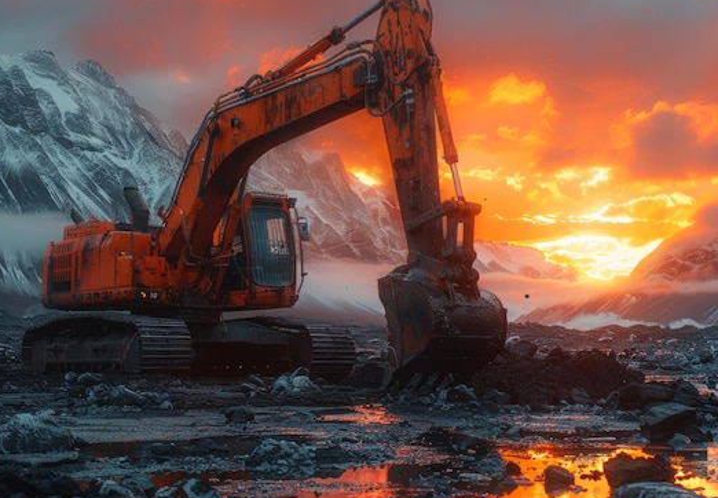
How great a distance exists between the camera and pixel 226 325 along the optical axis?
19910mm

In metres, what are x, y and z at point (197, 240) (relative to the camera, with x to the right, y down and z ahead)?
(-2.86, -0.16, 19.12)

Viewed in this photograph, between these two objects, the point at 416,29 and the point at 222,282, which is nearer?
the point at 416,29

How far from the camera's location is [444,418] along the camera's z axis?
12.4 meters

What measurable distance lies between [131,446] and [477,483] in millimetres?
3403

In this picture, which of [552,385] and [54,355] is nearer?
[552,385]

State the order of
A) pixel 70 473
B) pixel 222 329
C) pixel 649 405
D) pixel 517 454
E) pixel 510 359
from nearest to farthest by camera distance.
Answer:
pixel 70 473 < pixel 517 454 < pixel 649 405 < pixel 510 359 < pixel 222 329

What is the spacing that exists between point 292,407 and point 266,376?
6304 millimetres

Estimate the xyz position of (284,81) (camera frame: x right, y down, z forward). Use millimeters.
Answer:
(-1156, -2576, 16636)

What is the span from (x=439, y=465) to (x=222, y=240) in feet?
36.4

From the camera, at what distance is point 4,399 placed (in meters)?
15.2

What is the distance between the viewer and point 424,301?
1292cm

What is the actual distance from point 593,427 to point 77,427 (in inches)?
221

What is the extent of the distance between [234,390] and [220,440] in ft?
23.3

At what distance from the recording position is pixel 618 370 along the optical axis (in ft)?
55.4

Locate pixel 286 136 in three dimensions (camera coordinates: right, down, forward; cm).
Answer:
(-114, -177, 1702)

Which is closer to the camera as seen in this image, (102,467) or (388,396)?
(102,467)

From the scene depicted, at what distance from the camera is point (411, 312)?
1314cm

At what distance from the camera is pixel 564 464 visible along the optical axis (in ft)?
29.4

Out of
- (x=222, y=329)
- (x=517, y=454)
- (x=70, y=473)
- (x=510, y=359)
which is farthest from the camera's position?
(x=222, y=329)

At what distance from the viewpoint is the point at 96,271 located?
19819mm

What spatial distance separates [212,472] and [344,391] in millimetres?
8895

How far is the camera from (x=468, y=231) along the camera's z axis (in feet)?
43.0
